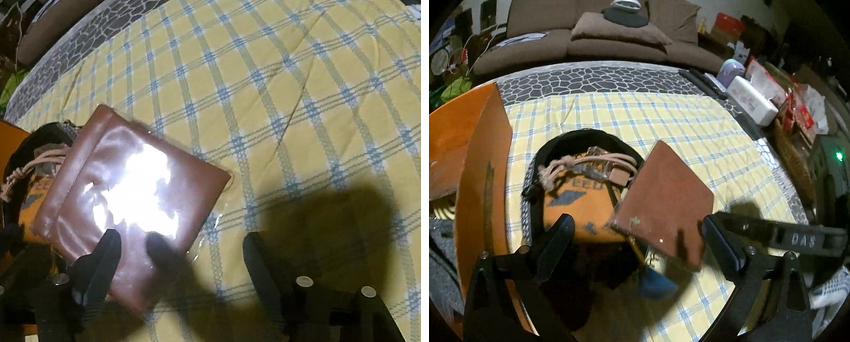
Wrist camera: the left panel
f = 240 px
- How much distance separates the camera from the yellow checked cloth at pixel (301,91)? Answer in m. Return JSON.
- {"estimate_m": 0.148}
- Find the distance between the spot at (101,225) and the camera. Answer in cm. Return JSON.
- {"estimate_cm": 14.3}
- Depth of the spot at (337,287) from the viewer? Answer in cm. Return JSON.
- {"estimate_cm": 10.7}
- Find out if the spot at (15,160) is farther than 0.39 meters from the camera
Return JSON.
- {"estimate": false}
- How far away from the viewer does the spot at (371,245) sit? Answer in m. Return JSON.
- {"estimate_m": 0.106}
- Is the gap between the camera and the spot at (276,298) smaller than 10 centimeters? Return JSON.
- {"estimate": true}
